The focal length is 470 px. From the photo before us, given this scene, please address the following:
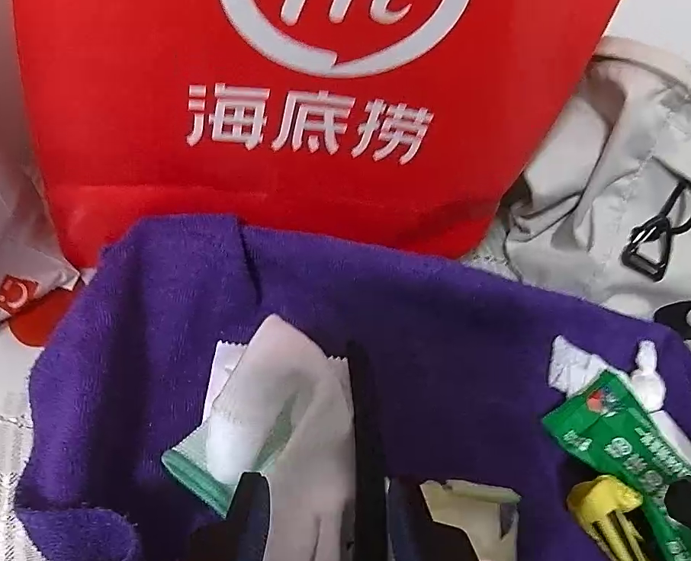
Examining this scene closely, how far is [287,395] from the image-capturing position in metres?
0.145

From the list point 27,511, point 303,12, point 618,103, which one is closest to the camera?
point 27,511

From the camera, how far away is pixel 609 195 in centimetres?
23.7

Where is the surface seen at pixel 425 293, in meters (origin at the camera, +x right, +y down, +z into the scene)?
(0.039, 0.006, 0.227)

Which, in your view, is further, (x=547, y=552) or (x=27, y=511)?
(x=547, y=552)

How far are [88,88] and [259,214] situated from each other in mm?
96

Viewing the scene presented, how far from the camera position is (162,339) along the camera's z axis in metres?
0.181

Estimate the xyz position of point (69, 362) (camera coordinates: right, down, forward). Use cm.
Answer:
(-9.8, 2.5, 14.4)

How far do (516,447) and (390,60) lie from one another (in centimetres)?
18.2

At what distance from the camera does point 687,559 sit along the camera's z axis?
0.461 feet

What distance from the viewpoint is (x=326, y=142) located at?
18.6 cm

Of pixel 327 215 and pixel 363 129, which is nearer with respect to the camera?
pixel 363 129

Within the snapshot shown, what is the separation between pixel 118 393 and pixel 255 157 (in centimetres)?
10.6

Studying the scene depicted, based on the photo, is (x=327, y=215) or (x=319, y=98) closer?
(x=319, y=98)

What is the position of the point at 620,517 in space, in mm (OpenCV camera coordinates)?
(112, 88, 146)

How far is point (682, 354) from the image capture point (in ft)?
0.835

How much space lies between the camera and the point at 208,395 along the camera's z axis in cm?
18.1

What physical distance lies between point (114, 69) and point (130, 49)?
0.033 feet

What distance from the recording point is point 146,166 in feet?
0.584

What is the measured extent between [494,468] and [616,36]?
0.242m

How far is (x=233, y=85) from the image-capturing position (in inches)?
6.25

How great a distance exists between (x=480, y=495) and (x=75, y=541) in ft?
0.447

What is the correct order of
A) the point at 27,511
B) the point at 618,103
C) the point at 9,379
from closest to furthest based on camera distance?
the point at 27,511 < the point at 9,379 < the point at 618,103
